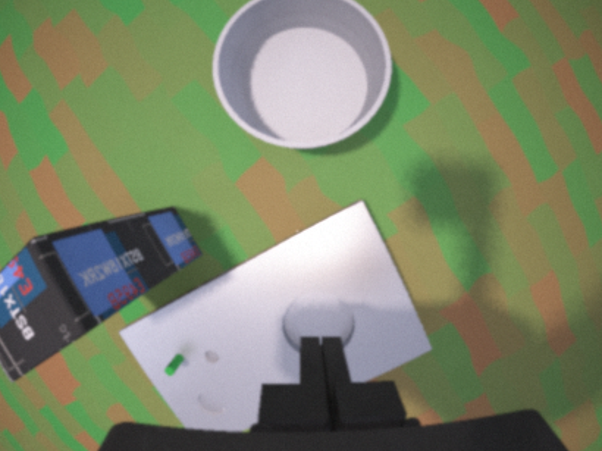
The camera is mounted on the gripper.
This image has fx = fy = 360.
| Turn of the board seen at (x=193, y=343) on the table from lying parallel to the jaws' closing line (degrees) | 29 |
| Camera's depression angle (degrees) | 83 |
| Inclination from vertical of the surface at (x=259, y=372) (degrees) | 90 |
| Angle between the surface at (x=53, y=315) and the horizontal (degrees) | 0 |
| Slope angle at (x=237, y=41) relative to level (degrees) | 85 |
